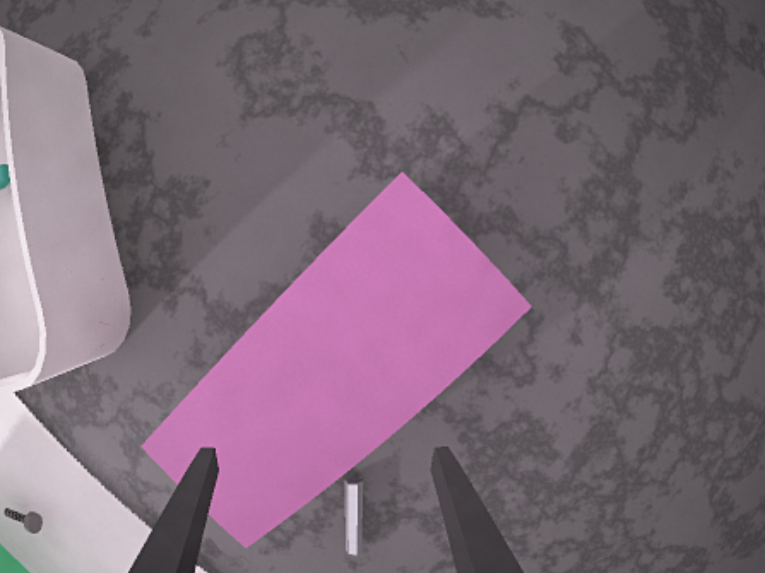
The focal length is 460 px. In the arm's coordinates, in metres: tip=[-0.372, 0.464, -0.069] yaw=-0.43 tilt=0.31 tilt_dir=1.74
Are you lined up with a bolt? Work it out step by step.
Bolt: pixel (29, 520)
Spot straight below the gripper: (335, 433)
Offset right in the picture ~ -0.200 m
Offset up in the picture ~ -0.107 m
Picture right, in the arm's axes = (cos(yaw), sin(yaw)) = (cos(-0.43), sin(-0.43)) = (0.909, -0.417)
Picture up, in the arm's axes = (-sin(yaw), cos(yaw)) = (0.417, 0.909)
Move = offset right * picture right + offset up * picture up = -0.200 * (0.909, -0.417) + (-0.107) * (0.417, 0.909) = (-0.226, -0.014) m
New position = tip + move = (-0.372, 0.464) + (-0.226, -0.014) = (-0.598, 0.450) m
Distance to move = sqrt((-0.226)**2 + (-0.014)**2) = 0.226 m
Lined up (within 0.02 m)? 0.226 >= 0.02, so no
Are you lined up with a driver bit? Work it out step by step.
Driver bit: pixel (353, 515)
Spot straight below the gripper: (335, 433)
Offset right in the picture ~ 0.002 m
Offset up in the picture ~ -0.060 m
Picture right, in the arm's axes = (cos(yaw), sin(yaw)) = (cos(-0.43), sin(-0.43)) = (0.909, -0.417)
Picture up, in the arm's axes = (-sin(yaw), cos(yaw)) = (0.417, 0.909)
Move = offset right * picture right + offset up * picture up = 0.002 * (0.909, -0.417) + (-0.060) * (0.417, 0.909) = (-0.023, -0.055) m
New position = tip + move = (-0.372, 0.464) + (-0.023, -0.055) = (-0.395, 0.409) m
Distance to move = sqrt((-0.023)**2 + (-0.055)**2) = 0.060 m
Lined up (within 0.02 m)? 0.060 >= 0.02, so no
